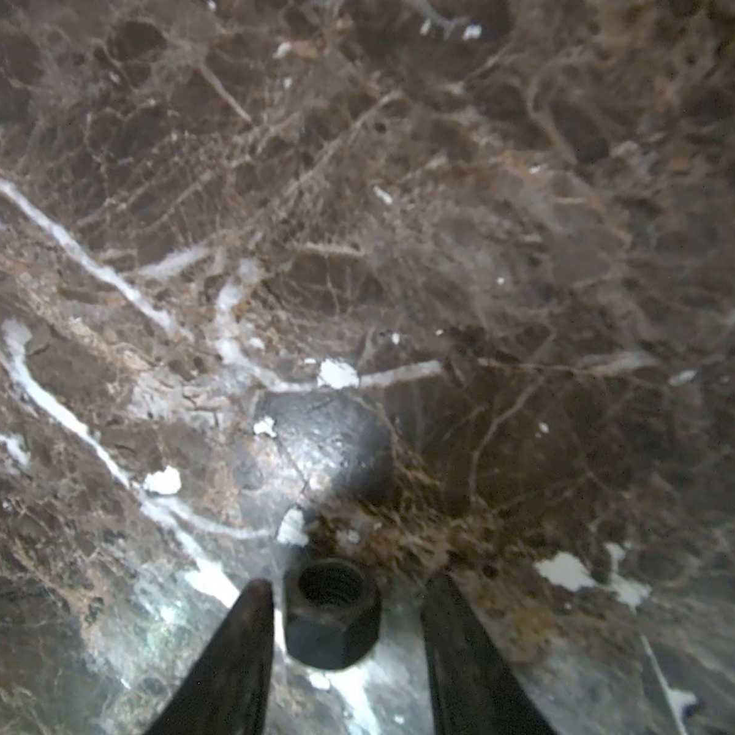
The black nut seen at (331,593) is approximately 2.0cm in width.
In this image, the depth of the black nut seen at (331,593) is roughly 9.3cm.
